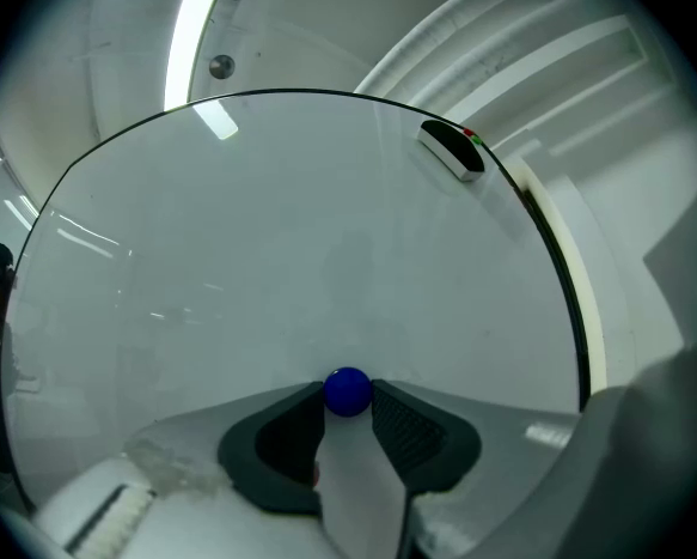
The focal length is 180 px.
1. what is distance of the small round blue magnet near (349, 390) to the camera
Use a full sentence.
In this image, the depth of the small round blue magnet near (349, 390) is roughly 0.096 m.
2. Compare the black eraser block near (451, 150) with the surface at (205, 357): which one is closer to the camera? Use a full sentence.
Of the black eraser block near (451, 150) and the surface at (205, 357), the one in front from the camera's view is the surface at (205, 357).
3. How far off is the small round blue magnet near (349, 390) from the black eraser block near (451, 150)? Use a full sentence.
The distance separating the black eraser block near (451, 150) and the small round blue magnet near (349, 390) is roughly 0.312 m.
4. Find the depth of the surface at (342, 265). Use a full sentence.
Seen from the camera, the surface at (342, 265) lies at a depth of 0.131 m.
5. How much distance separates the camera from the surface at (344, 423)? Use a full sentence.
From the viewpoint of this photo, the surface at (344, 423) is 0.092 m away.
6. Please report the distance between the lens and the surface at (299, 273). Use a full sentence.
The depth of the surface at (299, 273) is 0.122 m.
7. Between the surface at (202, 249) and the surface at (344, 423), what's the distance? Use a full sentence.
The vector from the surface at (202, 249) to the surface at (344, 423) has a length of 0.158 m.
